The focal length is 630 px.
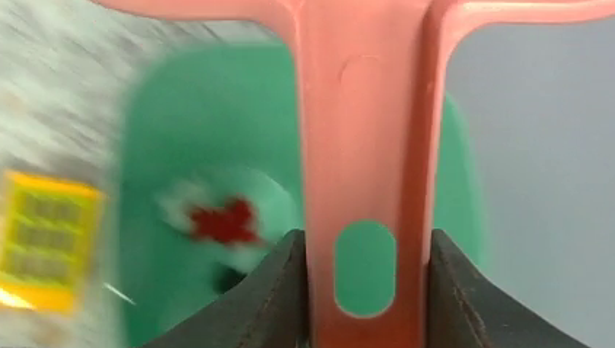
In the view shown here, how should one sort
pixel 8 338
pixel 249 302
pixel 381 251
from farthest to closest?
pixel 8 338, pixel 381 251, pixel 249 302

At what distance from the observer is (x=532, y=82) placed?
49.2 cm

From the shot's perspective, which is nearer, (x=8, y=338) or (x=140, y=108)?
(x=140, y=108)

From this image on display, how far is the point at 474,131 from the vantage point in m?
0.532

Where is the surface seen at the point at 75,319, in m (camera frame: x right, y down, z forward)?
(-0.185, 0.117, 0.527)

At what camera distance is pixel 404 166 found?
11.4cm

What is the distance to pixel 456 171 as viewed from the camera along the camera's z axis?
38.2 cm

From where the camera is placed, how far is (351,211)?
11.7 centimetres

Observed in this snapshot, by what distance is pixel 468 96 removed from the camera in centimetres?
55.8

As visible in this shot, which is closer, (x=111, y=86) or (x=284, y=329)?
(x=284, y=329)

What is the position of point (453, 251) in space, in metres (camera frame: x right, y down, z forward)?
(0.029, 0.015, 0.123)

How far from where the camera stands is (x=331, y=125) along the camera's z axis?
11.2cm

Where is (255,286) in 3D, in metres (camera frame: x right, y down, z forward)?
(-0.008, 0.019, 0.107)

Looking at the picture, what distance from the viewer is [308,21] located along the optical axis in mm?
107

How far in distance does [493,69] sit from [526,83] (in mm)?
50

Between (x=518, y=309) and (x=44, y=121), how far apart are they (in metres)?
0.523

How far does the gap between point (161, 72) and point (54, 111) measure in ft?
0.848

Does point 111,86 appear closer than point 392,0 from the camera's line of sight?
No

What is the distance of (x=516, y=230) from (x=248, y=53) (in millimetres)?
237

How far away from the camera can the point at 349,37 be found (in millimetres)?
107

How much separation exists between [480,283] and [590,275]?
12.48 inches

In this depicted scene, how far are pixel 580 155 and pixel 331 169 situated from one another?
0.358 meters

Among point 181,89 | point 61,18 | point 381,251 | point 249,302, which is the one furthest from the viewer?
point 61,18
